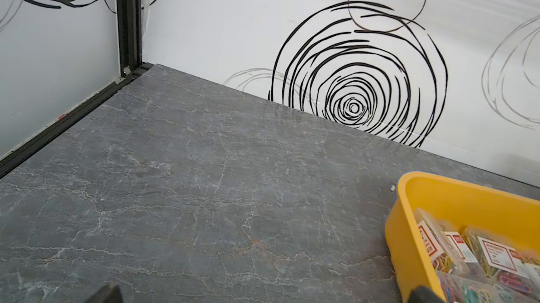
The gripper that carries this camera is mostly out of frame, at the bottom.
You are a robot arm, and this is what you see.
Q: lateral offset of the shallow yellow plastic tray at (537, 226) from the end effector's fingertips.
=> right by 32.8 cm
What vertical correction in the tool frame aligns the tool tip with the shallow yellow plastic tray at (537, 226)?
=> down by 17.2 cm
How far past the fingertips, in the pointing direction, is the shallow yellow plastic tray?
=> ~20.5 cm
